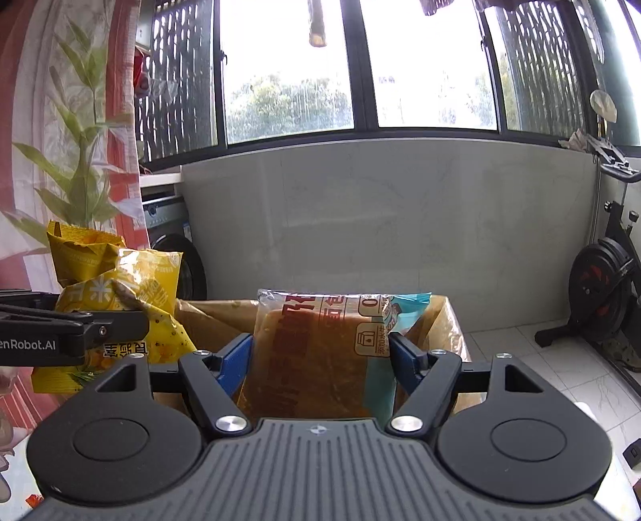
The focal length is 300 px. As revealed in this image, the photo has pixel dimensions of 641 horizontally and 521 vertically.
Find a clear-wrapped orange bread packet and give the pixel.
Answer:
[317, 353]

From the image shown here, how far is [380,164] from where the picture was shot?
1.241 meters

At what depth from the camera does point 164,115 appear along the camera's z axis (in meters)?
1.438

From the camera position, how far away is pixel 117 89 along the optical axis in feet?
1.783

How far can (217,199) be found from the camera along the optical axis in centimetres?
135.5

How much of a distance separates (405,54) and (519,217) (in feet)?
3.251

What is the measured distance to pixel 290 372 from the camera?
119 mm

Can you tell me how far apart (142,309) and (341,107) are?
1418 mm

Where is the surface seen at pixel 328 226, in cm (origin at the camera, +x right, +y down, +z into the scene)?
(4.0, -18.5, 134.7)

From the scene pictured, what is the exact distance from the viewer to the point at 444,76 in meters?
1.199

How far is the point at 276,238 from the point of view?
4.544 feet

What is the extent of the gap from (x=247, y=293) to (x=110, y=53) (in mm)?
1230

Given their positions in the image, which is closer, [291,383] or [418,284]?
[291,383]

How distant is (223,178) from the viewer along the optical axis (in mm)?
1323

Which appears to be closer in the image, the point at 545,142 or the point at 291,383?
the point at 291,383

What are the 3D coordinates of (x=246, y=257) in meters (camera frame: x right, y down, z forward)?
(-0.354, -0.050, 1.428)

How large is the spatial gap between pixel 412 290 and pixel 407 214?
1.229 feet

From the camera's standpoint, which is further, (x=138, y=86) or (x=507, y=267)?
(x=507, y=267)
